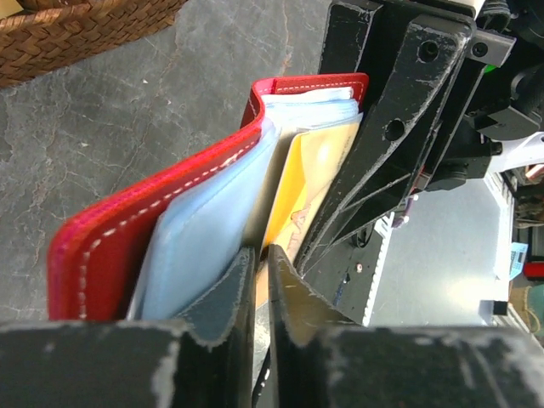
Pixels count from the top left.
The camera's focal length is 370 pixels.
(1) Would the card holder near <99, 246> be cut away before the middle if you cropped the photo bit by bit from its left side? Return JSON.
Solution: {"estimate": "yes"}
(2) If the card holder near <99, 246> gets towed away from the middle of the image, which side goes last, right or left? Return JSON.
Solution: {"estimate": "right"}
